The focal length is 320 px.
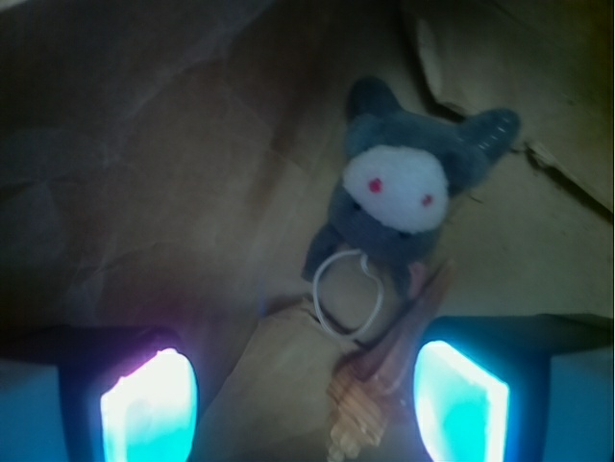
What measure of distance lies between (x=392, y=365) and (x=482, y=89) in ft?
0.38

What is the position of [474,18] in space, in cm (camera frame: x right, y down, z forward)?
(7.5, -8.9, 12.0)

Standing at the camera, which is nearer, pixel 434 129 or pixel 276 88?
pixel 434 129

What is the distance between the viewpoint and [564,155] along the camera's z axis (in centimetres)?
11.8

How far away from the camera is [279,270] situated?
13.8 centimetres

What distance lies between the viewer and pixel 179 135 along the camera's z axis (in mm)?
132

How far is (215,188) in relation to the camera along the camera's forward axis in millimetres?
133

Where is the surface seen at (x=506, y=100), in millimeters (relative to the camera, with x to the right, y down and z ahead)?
(86, -54, 120)

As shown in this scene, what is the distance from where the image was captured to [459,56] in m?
0.12

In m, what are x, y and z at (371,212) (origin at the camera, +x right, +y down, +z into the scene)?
(0.024, -0.007, 0.096)

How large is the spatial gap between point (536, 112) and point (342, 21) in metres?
0.09

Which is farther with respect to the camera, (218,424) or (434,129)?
(218,424)

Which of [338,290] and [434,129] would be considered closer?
[434,129]

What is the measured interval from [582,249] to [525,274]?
2.6 cm

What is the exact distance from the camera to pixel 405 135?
0.309 ft

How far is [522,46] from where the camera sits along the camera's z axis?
4.64 inches

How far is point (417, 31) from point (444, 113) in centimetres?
3.6

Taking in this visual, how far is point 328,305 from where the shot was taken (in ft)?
0.45

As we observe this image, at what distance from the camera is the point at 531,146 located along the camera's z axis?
12.0 centimetres
